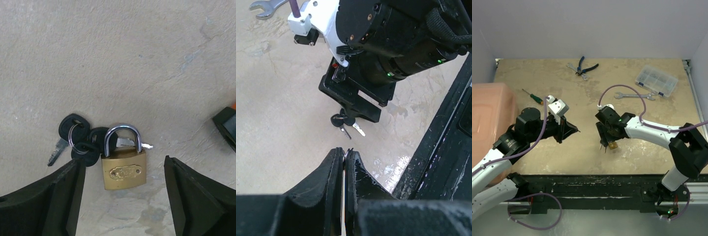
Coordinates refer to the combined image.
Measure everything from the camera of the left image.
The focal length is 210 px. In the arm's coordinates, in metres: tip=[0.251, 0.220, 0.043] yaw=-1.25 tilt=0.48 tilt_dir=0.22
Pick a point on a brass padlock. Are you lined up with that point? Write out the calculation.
Brass padlock: pixel (124, 170)
Where the gripper would land: (123, 140)
Gap right in the image ≈ -0.001 m
Gap up in the image ≈ -0.023 m
Image right, in the arm's axes = (cos(yaw), sin(yaw)) = (cos(-1.25), sin(-1.25)) = (0.315, -0.949)
Image up, in the arm's axes = (-sin(yaw), cos(yaw)) = (0.949, 0.315)
Move = gap right × image right + gap up × image up = -0.001 × (0.315, -0.949) + (-0.023) × (0.949, 0.315) = (-0.022, -0.006) m
Goal = tip + move = (0.251, 0.220) + (-0.022, -0.006) = (0.229, 0.214) m
Distance to move = √((-0.022)² + (-0.006)²) = 0.023 m
Lined up (within 0.02 m)? 0.023 ≥ 0.02, so no
